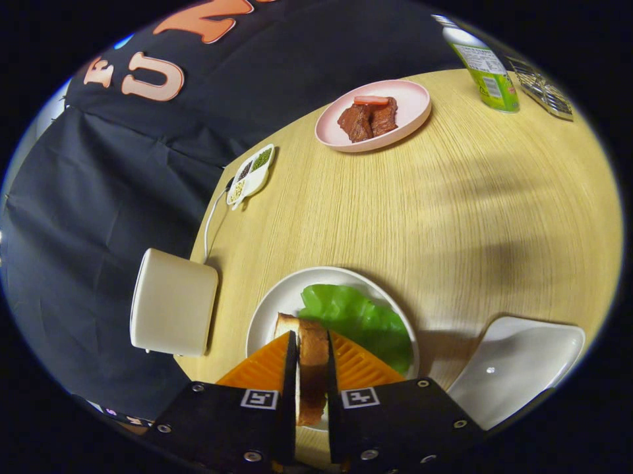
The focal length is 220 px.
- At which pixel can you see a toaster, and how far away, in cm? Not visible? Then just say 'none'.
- (173, 303), 29.8 cm
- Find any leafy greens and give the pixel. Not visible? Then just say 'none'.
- (361, 316)
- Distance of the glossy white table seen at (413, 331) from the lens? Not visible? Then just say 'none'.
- none
